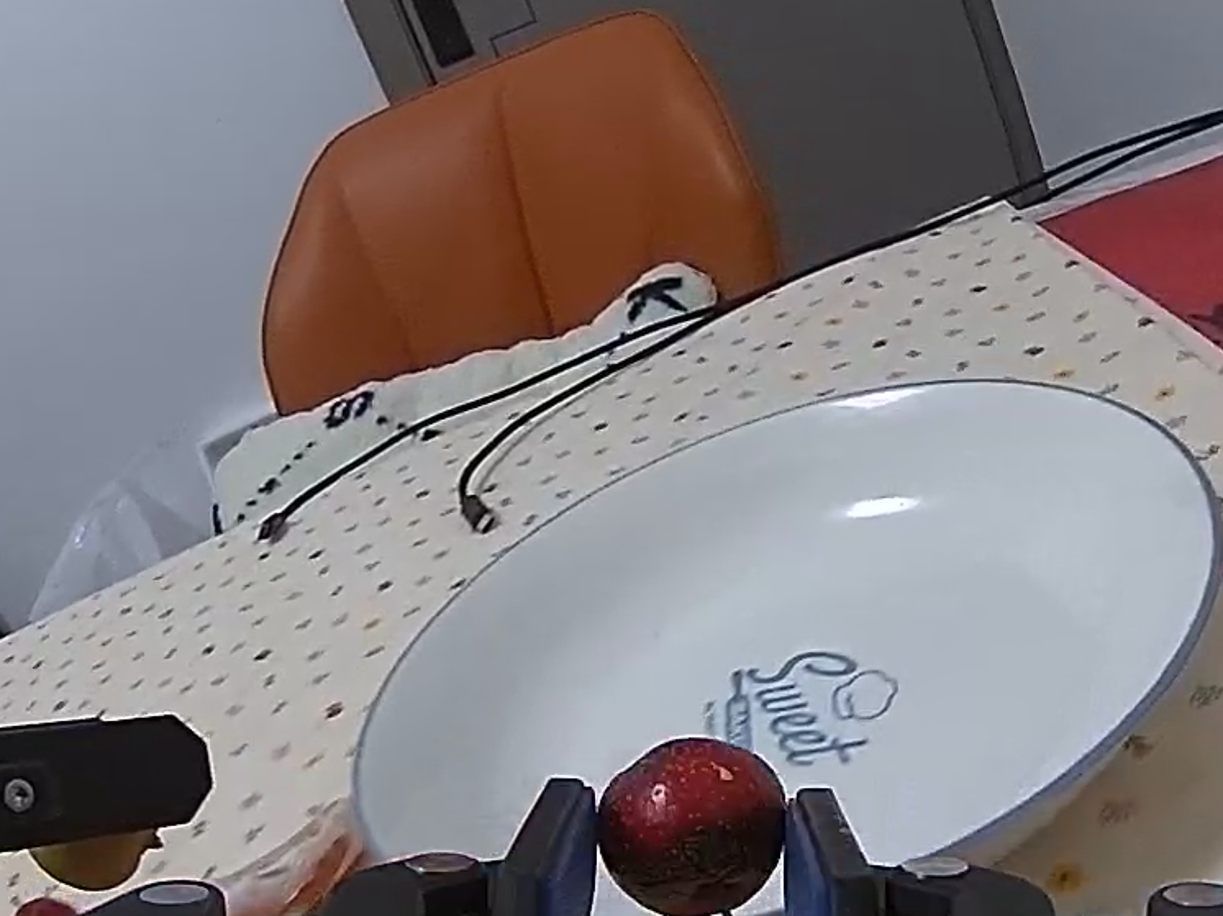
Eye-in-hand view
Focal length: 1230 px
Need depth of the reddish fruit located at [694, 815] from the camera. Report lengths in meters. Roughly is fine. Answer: 0.13 meters
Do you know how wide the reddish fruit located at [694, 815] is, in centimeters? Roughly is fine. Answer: 2 centimeters
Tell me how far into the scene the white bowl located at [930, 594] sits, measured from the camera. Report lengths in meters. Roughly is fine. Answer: 0.31 meters
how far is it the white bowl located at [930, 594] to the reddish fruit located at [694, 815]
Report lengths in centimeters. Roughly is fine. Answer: 19 centimeters
